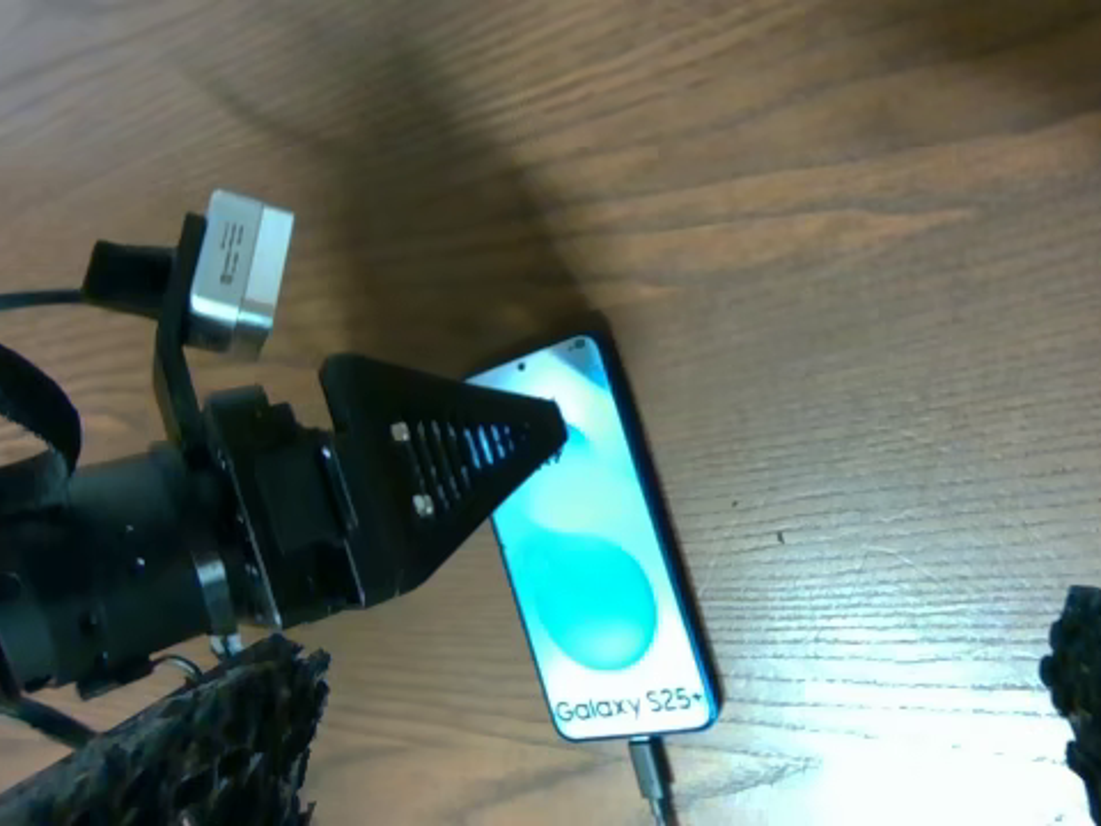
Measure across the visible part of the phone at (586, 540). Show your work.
Real size ≈ 15.6 cm
Edge pixels: (530, 351), (643, 734)
Size in pixels = sqrt((643 - 530)^2 + (734 - 351)^2) = 399 px
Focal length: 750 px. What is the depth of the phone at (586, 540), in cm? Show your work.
Distance = focal length * real size / size in pixels = 750 * 15.6 / 399 = 29.3 cm
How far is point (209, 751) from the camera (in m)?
0.08
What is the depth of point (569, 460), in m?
0.29
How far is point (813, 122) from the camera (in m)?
0.25
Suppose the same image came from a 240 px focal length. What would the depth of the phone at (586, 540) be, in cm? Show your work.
Distance = focal length * real size / size in pixels = 240 * 15.6 / 399 = 9.4 cm
